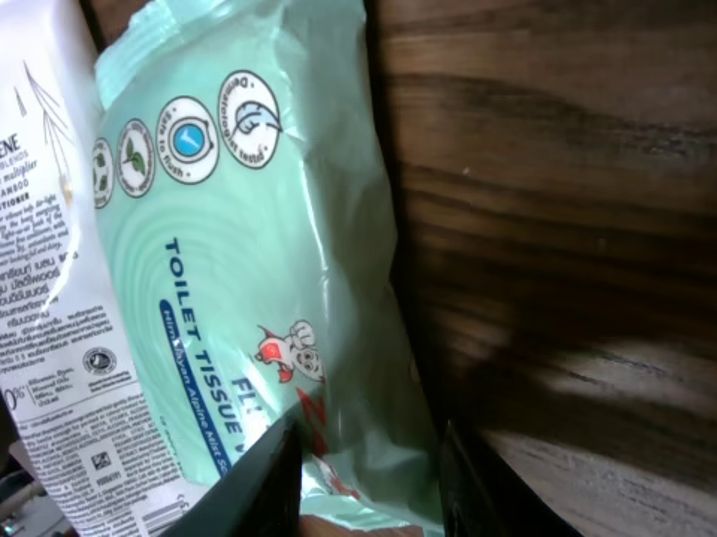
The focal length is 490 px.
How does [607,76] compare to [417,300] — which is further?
[417,300]

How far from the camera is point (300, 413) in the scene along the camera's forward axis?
8.6cm

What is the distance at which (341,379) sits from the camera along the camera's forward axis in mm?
81

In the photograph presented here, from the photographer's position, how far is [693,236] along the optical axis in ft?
0.210

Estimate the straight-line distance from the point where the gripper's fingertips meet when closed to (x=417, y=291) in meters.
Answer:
0.031

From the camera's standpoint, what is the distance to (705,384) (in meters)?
0.070

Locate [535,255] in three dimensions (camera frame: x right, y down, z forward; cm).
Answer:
(2.9, -0.2, 7.9)

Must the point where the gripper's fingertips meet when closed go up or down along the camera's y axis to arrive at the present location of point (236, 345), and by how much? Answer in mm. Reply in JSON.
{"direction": "up", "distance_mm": 20}

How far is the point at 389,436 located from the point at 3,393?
11.2cm

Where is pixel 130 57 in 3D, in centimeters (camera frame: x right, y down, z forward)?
(-4.7, -4.4, 10.1)

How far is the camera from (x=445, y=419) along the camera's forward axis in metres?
0.106

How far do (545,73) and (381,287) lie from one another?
41 millimetres

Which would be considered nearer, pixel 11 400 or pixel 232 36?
pixel 232 36

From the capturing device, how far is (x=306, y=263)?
0.253ft

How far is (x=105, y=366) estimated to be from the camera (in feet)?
0.437

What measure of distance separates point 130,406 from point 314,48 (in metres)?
0.112

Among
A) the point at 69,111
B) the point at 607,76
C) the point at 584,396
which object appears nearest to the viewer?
the point at 607,76

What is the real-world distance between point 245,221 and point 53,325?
0.266 ft

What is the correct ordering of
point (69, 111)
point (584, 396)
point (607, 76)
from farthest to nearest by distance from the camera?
point (69, 111) > point (584, 396) > point (607, 76)

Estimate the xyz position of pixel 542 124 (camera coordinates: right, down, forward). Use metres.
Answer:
(0.027, -0.021, 0.070)

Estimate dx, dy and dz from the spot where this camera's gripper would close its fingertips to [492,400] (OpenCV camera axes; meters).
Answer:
(0.025, -0.008, 0.001)

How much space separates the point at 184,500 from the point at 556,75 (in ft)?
0.468

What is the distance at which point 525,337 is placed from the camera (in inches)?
3.39

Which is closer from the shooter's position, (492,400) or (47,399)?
(492,400)

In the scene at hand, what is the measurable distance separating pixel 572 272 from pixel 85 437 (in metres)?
0.133

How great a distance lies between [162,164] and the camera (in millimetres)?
88

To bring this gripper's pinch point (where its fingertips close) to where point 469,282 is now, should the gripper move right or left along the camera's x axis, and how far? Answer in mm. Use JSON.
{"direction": "right", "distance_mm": 18}
